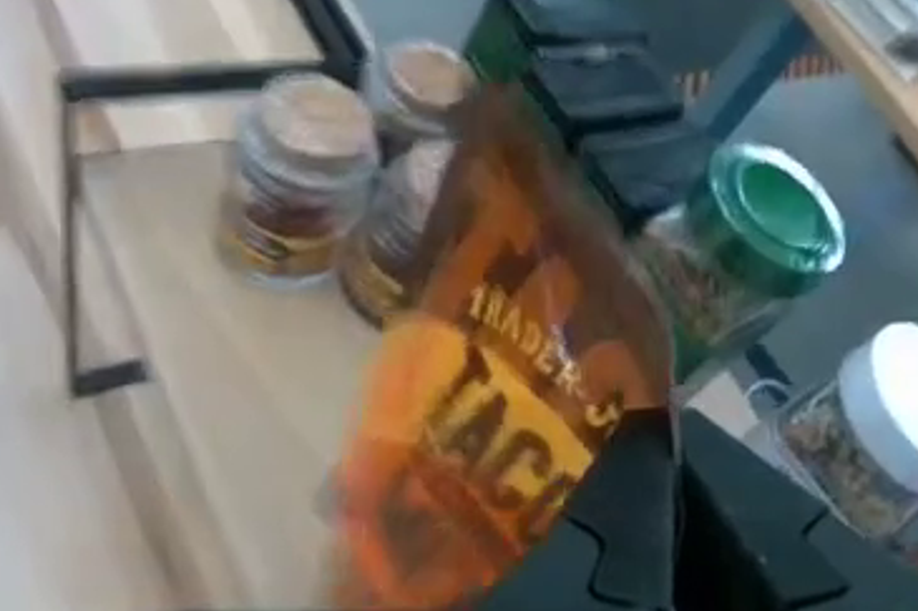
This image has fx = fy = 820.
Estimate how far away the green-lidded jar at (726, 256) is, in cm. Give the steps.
Real size ~ 3.9 cm
Opposite edges: (680, 205), (780, 315)
Size in pixels = sqrt((780 - 680)**2 + (315 - 205)**2) = 149 px
Depth = focal length * real size / size in pixels = 820 * 3.9 / 149 = 21.5 cm
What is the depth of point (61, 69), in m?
0.441
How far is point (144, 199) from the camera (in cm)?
25.3
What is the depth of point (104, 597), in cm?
32.2
